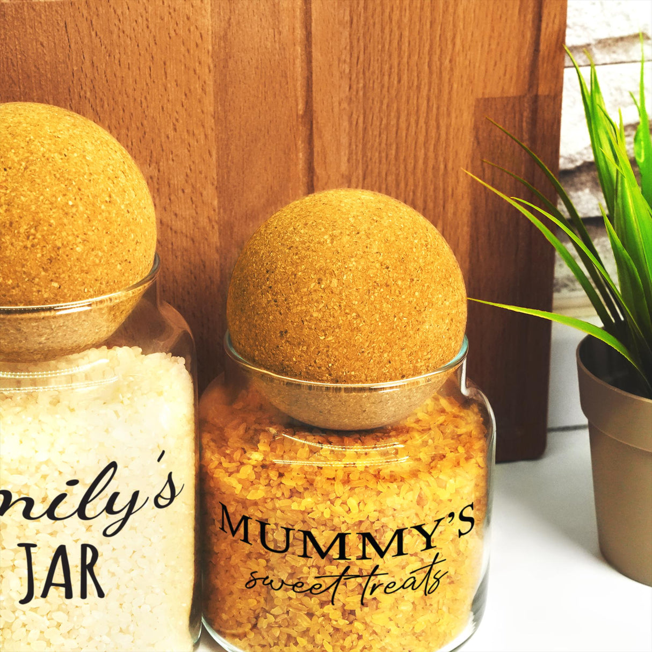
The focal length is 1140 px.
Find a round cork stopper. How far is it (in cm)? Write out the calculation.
Position in the image: (348, 292)
Edge pixels: (229, 288), (465, 294)
Size in pixels = sqrt((465 - 229)**2 + (294 - 288)**2) = 236 px
Real size ~ 8.4 cm
Depth = focal length * real size / size in pixels = 1140 * 8.4 / 236 = 40.6 cm
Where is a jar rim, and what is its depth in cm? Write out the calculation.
Position in the image: (340, 386)
Edge pixels: (226, 353), (461, 363)
Size in pixels = sqrt((461 - 226)**2 + (363 - 353)**2) = 235 px
Real size ~ 8.5 cm
Depth = focal length * real size / size in pixels = 1140 * 8.5 / 235 = 41.2 cm
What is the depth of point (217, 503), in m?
0.43
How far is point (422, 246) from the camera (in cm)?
40.9
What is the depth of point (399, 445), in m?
0.42
